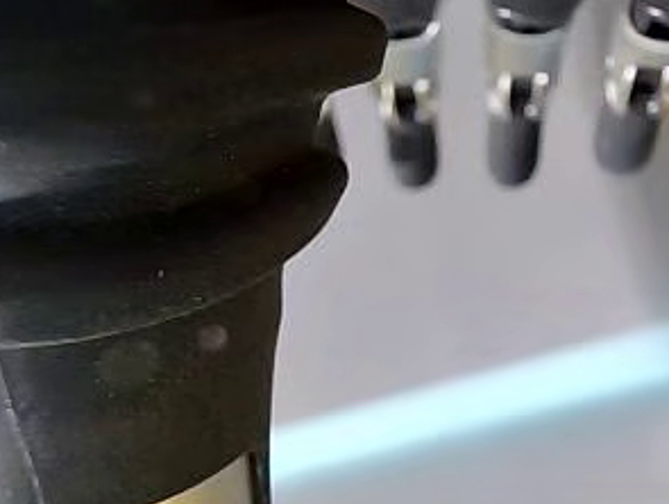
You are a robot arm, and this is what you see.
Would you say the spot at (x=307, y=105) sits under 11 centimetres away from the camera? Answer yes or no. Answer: Yes
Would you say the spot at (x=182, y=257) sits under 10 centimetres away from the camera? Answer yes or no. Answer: Yes
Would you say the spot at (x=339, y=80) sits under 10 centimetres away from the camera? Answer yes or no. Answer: Yes
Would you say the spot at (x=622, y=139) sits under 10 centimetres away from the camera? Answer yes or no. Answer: No
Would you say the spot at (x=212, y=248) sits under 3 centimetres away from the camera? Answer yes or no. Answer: No
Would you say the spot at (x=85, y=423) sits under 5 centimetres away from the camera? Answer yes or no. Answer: No
